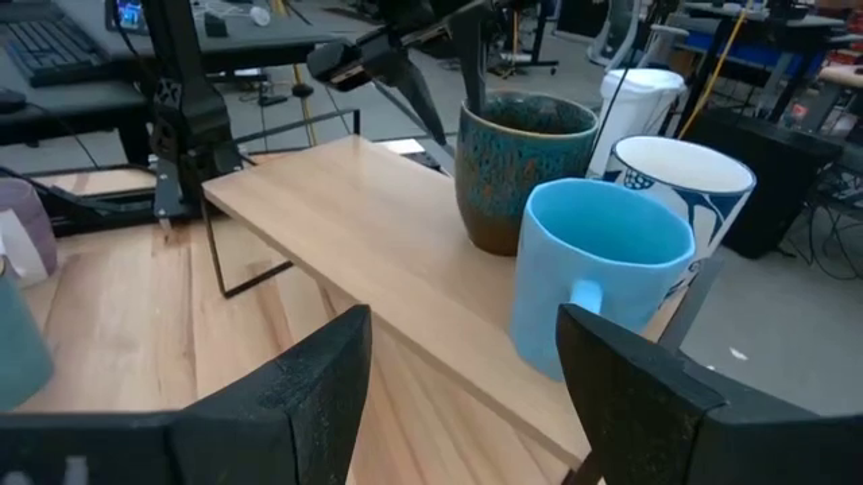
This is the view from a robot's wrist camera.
**Question:** Vertical misalignment, gripper frame, to the teal patterned pot at 526,143: how much and which way?
**Answer:** About 18 mm up.

**Question:** What is the Euclidean distance from the gripper fingertips to the blue-patterned white mug at 676,170?
**Answer:** About 220 mm.

**Question:** What forward advance puts the fingertips level with the teal patterned pot at 526,143?
**Answer:** Looks like 193 mm.

**Question:** Please say if the teal patterned pot at 526,143 is on the left or right of the tool.
**Answer:** I'm going with right.

